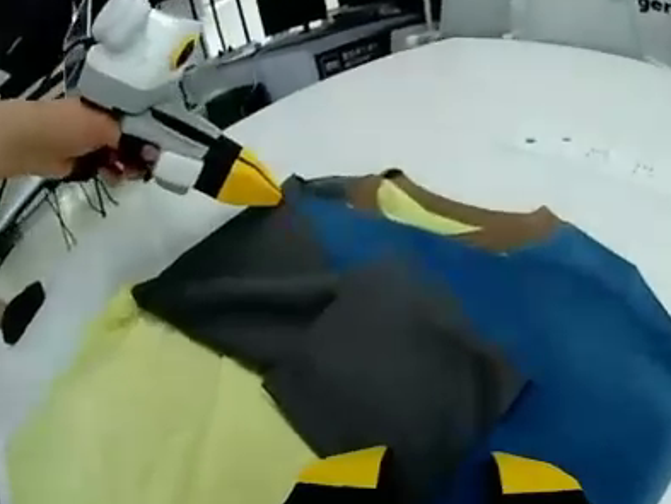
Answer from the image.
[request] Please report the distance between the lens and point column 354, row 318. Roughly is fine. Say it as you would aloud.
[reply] Seventeen centimetres.
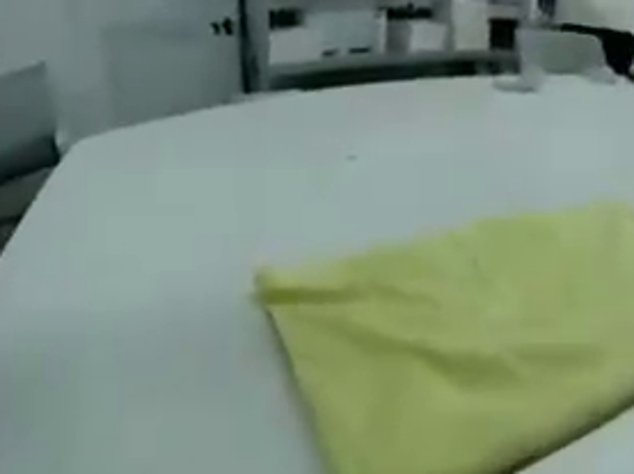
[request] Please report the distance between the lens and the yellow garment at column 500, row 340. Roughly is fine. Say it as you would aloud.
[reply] Twenty-nine centimetres.
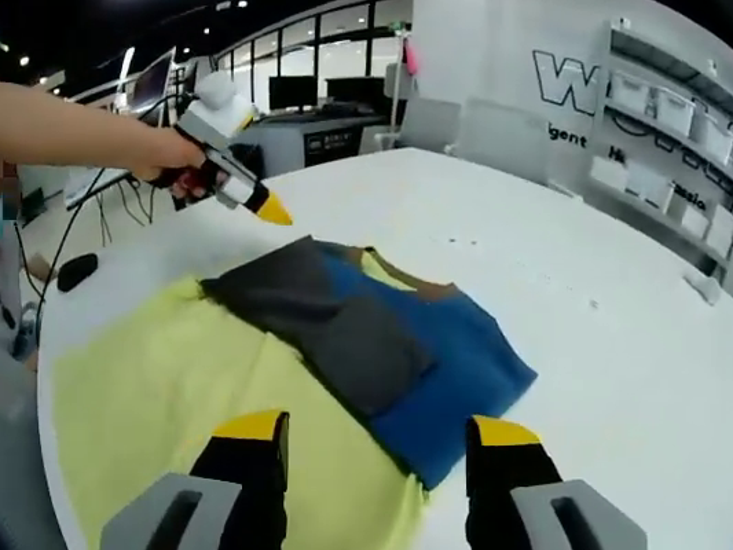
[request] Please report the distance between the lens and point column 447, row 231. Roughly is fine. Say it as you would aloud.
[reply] Forty-four centimetres.
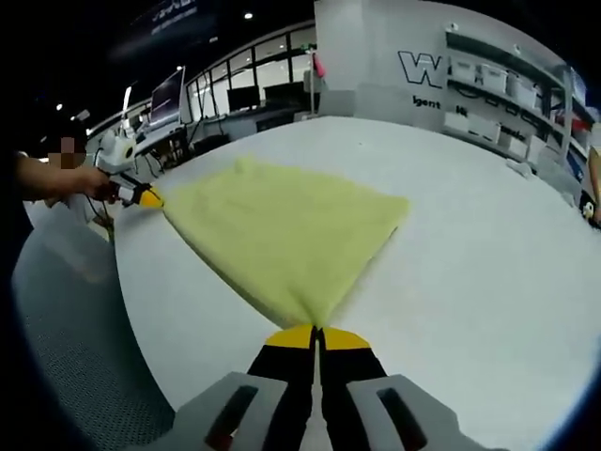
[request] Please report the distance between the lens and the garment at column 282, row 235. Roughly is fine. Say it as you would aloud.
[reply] Twenty centimetres.
